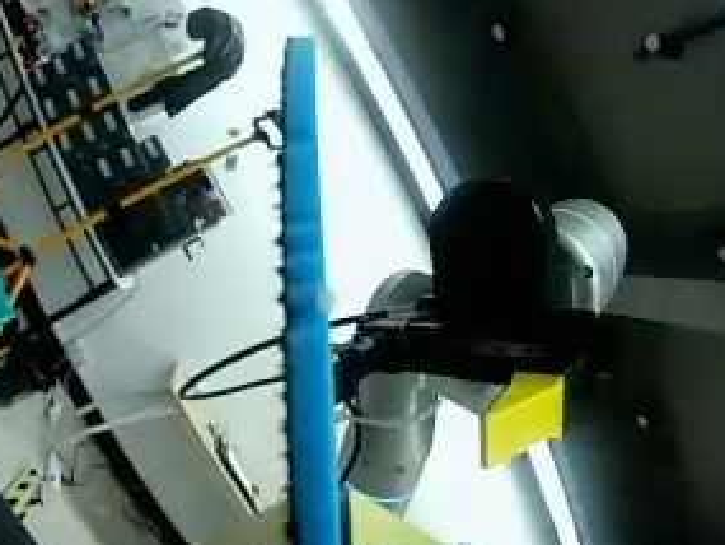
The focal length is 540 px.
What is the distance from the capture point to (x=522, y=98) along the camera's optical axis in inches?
128.12

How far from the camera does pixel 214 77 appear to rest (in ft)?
7.927

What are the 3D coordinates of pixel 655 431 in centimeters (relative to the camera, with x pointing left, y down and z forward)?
(-214.4, 110.6, 334.9)

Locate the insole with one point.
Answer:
(311, 472)

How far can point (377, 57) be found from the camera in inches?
115.65

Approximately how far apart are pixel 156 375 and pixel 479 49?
9.396ft

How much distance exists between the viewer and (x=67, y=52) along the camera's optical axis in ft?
7.870

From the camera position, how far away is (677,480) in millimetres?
3249

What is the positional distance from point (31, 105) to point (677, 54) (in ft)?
10.441

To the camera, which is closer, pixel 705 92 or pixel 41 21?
pixel 705 92

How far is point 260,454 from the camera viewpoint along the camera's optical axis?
10.229 ft

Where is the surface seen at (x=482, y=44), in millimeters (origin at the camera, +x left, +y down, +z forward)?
(-793, -1482, 3212)

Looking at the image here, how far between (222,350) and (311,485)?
312.8 cm

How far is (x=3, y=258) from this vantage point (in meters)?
2.307

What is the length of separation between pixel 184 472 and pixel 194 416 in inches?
25.66

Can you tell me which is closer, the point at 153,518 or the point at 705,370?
the point at 705,370

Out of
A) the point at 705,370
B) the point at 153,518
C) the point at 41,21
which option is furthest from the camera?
the point at 153,518

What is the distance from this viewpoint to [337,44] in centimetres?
319.9
